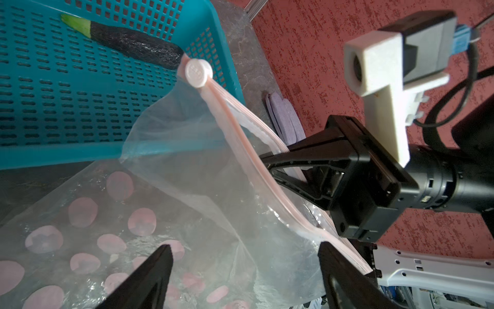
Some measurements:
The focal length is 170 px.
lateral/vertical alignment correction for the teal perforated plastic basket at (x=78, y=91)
left: 21.7 centimetres, then up: 5.3 centimetres

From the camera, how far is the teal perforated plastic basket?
~22.4 centimetres

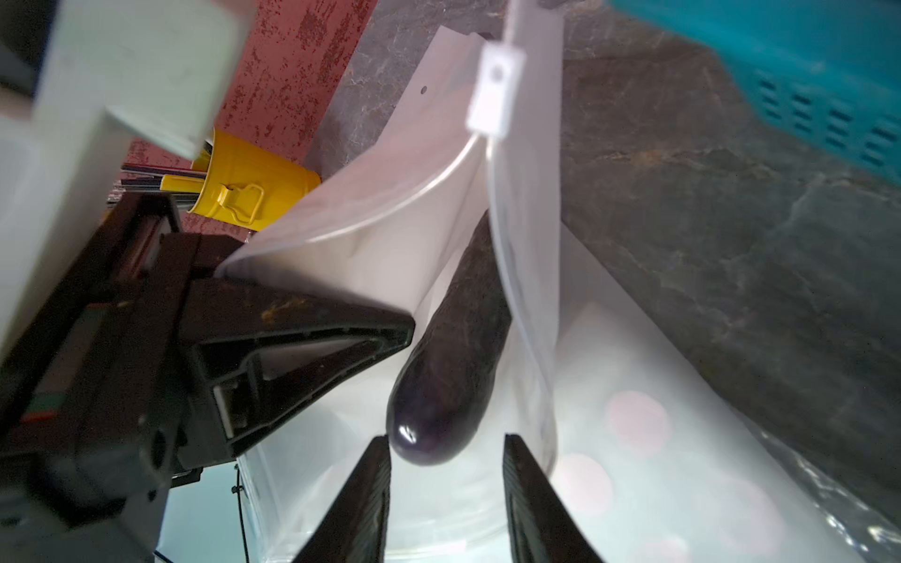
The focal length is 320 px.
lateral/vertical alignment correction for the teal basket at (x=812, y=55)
right: 6.5 centimetres, then up: 9.5 centimetres

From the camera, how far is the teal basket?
~5.6 centimetres

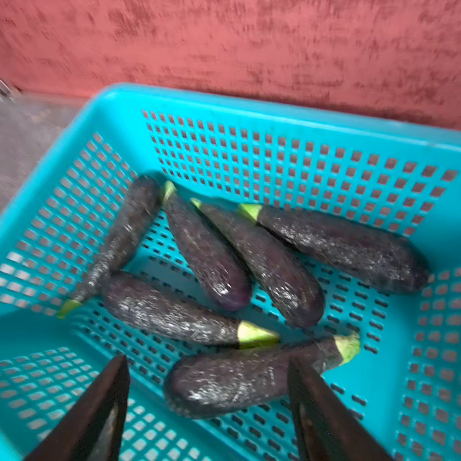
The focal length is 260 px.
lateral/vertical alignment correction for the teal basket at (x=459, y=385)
right: 14.0 centimetres, then down: 5.1 centimetres

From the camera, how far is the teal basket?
~14.4 centimetres

